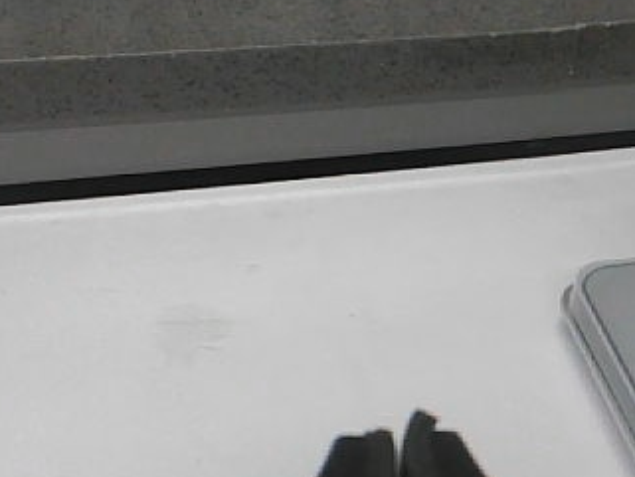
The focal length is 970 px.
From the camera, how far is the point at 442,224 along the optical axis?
0.59m

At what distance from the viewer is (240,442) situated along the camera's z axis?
458mm

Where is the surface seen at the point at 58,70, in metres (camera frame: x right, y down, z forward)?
(-0.142, -0.092, 0.555)

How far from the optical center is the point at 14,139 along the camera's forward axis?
589 mm

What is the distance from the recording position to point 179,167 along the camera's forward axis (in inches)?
24.50

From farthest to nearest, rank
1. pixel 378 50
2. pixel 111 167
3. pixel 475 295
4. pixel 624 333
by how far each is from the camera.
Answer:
pixel 111 167
pixel 378 50
pixel 475 295
pixel 624 333

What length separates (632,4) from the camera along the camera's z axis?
0.61 meters

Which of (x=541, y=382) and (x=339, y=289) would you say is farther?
(x=339, y=289)

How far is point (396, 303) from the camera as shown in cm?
53.5

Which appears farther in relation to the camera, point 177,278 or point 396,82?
point 396,82

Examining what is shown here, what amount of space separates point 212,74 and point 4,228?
153 millimetres

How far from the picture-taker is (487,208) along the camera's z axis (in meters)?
0.60

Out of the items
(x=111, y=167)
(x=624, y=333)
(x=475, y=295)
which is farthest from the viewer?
(x=111, y=167)

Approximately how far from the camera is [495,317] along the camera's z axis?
1.718 feet

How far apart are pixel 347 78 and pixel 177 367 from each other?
203 mm

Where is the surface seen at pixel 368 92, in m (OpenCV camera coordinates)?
(0.031, -0.089, 0.592)

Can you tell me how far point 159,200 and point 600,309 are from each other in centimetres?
28.2

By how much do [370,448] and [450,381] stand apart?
0.38 meters

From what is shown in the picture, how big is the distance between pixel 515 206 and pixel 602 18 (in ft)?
0.42

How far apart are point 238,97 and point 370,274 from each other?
13.1 centimetres

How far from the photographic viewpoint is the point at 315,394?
0.48 metres

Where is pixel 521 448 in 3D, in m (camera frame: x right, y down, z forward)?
(0.096, 0.099, 0.450)

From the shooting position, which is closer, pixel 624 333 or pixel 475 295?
pixel 624 333
